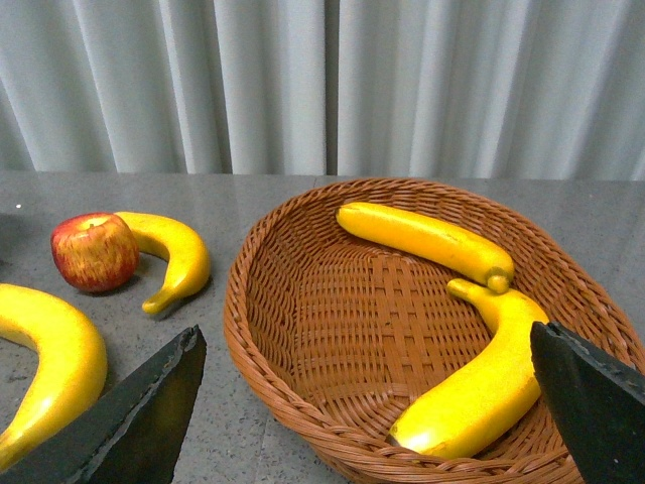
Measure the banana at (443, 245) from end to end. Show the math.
Physical span ≈ 17.5 cm
Opposite edges: (343, 205), (513, 274)
Apparent span = √((513 - 343)² + (274 - 205)²) = 183 px
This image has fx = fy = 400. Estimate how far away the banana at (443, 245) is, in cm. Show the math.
Depth = focal length × physical span / apparent span = 400 × 17.5 / 183 = 38.3 cm
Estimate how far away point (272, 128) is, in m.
0.65
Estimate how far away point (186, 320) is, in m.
0.34
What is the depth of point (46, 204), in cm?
55.7
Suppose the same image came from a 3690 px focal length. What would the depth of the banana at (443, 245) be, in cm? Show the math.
Depth = focal length × physical span / apparent span = 3690 × 17.5 / 183 = 352.9 cm
